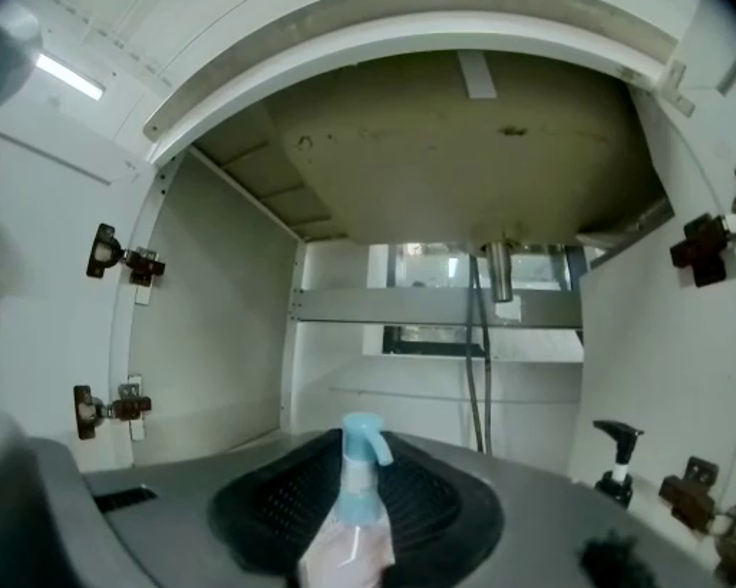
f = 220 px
> I'm trying to figure out how much farther back point (291, 321) is than point (192, 288). Any idea? I need it in mm.
264mm.
> How far does point (279, 428) lie from the point of view of this shot? I need it in mm.
462mm.
> Distance, point (279, 428) to point (478, 266)? I need it in mm.
624mm.
> what's the real distance point (551, 293) to point (291, 321)
I need it in mm.
631mm.
> I need to know if point (400, 181) is closer than 150mm to the camera.
No.
> Estimate the camera's range to point (478, 266). I need it in mm.
456mm.
> Depth to point (551, 293), please. I need it in mm.
394mm.
